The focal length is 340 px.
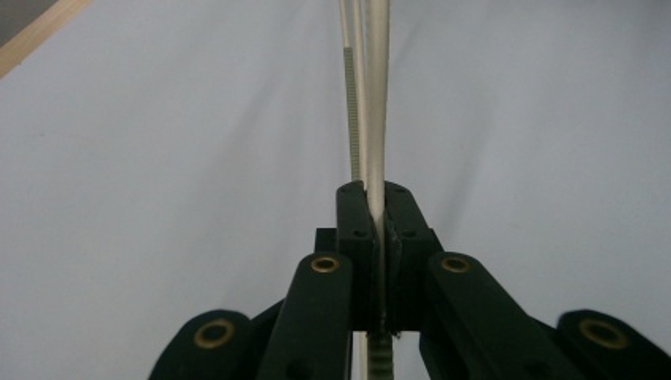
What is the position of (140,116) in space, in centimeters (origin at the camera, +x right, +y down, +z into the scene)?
(-14.6, -5.5, 25.4)

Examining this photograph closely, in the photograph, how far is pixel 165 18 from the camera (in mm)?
309

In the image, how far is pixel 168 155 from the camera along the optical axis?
0.761 feet

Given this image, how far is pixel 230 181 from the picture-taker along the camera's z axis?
0.702 ft

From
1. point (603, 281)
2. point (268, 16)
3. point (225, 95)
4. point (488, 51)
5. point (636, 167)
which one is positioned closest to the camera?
point (603, 281)

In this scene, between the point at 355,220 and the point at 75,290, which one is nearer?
the point at 355,220

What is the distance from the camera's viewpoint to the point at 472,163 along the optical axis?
0.193 metres

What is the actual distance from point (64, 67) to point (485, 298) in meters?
0.378

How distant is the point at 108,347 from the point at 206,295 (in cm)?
5.6

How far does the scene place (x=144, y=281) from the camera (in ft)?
0.629

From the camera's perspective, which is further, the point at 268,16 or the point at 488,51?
the point at 268,16

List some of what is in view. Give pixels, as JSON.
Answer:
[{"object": "thin hanger", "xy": [372, 95]}]

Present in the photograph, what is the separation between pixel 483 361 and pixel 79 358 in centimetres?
20.9

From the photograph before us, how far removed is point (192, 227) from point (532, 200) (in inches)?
7.48

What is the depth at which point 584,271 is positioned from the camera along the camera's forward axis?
158 mm

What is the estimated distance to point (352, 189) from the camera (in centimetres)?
11.0

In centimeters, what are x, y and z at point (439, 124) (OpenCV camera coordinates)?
(6.3, -4.0, 20.9)

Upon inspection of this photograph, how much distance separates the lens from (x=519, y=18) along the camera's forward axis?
23.9 centimetres
